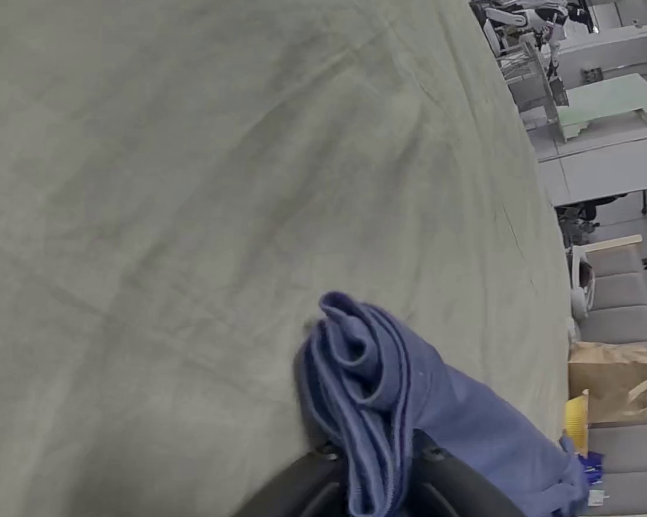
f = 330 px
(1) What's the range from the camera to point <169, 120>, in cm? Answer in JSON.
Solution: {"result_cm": 10.5}
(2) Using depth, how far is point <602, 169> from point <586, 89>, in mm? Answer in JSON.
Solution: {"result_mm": 1701}
